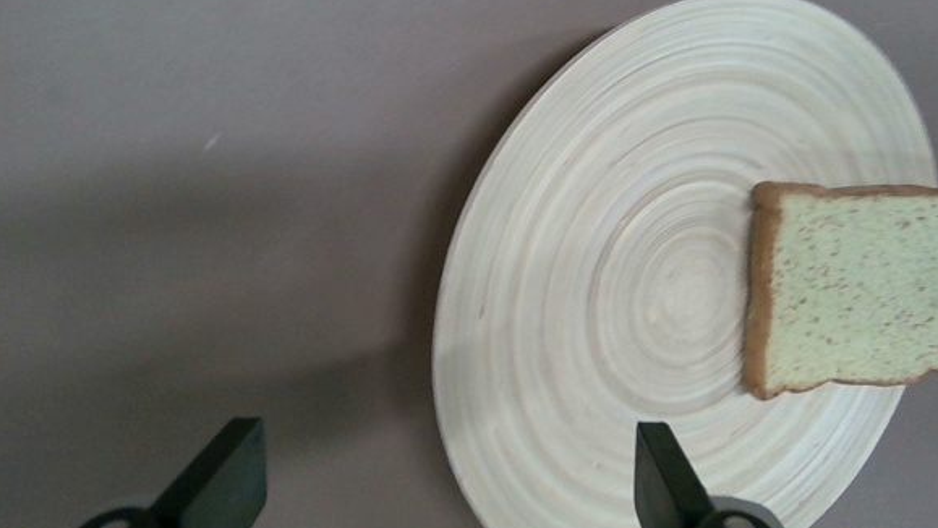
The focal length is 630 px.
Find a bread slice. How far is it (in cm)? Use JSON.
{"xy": [878, 282], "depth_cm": 32.9}
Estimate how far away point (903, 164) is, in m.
0.337
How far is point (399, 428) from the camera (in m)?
0.284
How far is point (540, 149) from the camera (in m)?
0.254
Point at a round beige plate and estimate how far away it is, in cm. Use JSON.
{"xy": [593, 290], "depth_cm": 29.9}
